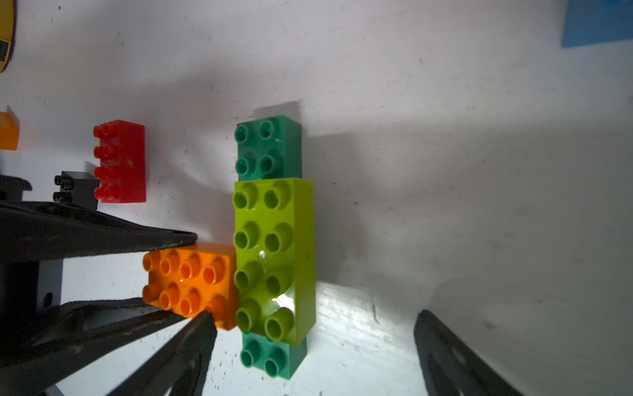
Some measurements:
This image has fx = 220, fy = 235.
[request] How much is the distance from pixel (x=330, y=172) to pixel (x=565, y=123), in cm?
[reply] 9.5 cm.
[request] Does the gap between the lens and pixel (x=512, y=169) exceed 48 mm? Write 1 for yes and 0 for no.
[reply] 1
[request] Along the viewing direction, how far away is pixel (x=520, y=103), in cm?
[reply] 8.8 cm.
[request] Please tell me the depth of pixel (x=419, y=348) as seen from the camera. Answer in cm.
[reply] 9.2 cm.
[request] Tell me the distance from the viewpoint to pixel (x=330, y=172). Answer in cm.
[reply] 12.2 cm.
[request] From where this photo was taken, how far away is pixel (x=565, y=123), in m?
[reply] 0.083 m.
